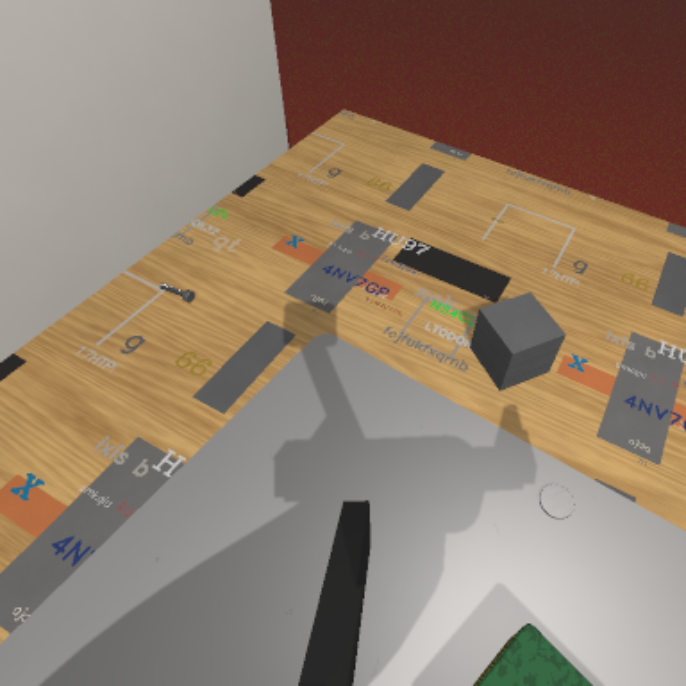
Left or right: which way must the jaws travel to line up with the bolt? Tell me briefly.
Confirmed: left.
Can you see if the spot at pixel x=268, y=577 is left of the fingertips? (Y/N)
Y
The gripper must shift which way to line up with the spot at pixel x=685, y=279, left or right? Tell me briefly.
Right, I think.
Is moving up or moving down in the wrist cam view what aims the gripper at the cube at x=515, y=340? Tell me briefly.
Up, as the camera sees it.
